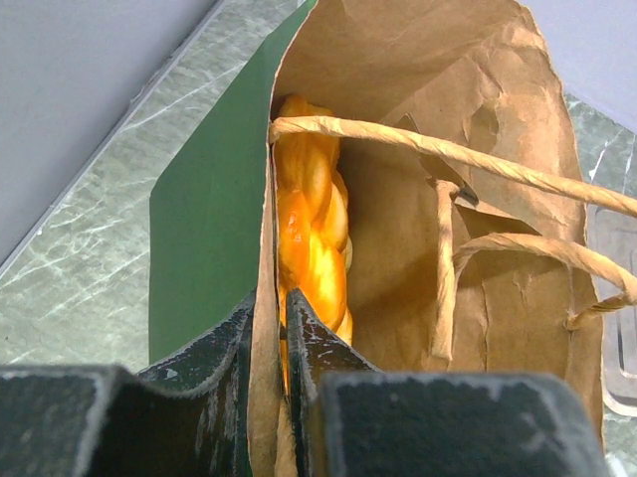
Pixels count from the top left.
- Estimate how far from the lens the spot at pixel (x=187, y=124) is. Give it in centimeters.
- Roughly 47.1cm
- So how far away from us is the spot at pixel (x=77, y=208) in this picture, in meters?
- Roughly 0.426m
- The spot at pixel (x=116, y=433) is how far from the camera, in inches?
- Roughly 1.2in
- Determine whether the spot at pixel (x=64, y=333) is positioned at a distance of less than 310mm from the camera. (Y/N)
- N
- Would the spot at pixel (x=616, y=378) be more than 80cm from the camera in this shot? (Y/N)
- N
